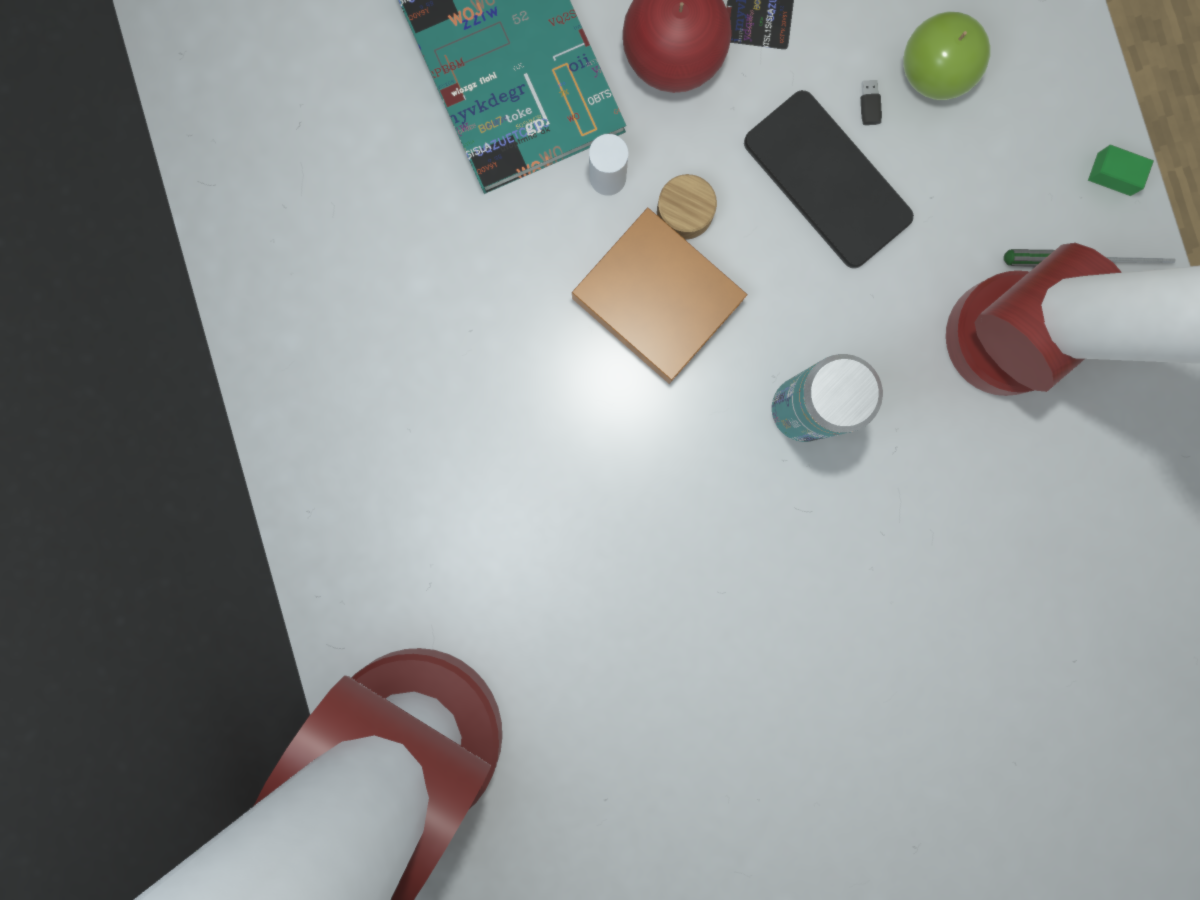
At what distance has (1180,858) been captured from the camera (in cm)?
77.9

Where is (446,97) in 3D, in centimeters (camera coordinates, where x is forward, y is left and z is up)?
(78.8, 12.2, 28.1)

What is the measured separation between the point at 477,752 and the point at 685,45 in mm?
551

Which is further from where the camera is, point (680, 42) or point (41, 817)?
point (680, 42)

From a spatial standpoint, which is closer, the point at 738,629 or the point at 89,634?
the point at 89,634

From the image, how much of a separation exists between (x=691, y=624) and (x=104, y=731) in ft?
1.425

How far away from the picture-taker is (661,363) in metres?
0.767

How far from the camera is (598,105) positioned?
788 millimetres

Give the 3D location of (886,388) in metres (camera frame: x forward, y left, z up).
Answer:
(0.794, -0.230, 0.049)

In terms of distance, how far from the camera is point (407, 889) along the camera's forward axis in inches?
23.07

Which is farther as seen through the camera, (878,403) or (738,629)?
(738,629)

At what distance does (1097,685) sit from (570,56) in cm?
65.2

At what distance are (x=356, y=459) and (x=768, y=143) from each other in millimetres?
416

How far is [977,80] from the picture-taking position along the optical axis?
30.15 inches

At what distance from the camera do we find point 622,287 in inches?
30.28

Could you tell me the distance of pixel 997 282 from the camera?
30.01 inches

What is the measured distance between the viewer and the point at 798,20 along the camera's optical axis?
806mm
